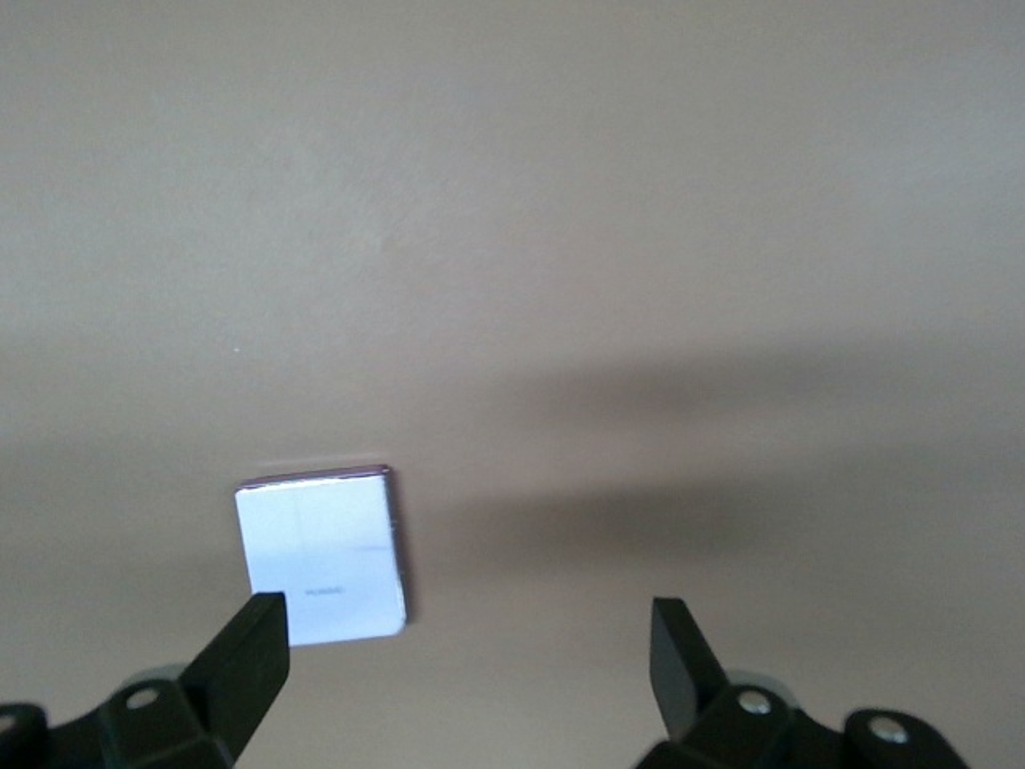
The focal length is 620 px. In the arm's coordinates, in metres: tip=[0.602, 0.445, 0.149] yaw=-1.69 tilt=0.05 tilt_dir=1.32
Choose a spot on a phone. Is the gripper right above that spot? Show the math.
Phone: at (324, 553)
Where the gripper would land: (507, 471)
Error right in the picture ~ -0.091 m
Error up in the picture ~ -0.037 m
Picture right, in the arm's axes = (cos(yaw), sin(yaw)) = (cos(-1.69), sin(-1.69)) = (-0.119, -0.993)
Picture up, in the arm's axes = (-sin(yaw), cos(yaw)) = (0.993, -0.119)
Move = error right * picture right + error up * picture up = -0.091 * (-0.119, -0.993) + (-0.037) * (0.993, -0.119) = (-0.026, 0.095) m
Goal = tip + move = (0.602, 0.445) + (-0.026, 0.095) = (0.576, 0.540) m
Distance to move = sqrt((-0.026)**2 + 0.095**2) = 0.098 m
Lined up (within 0.02 m)? 0.098 >= 0.02, so no
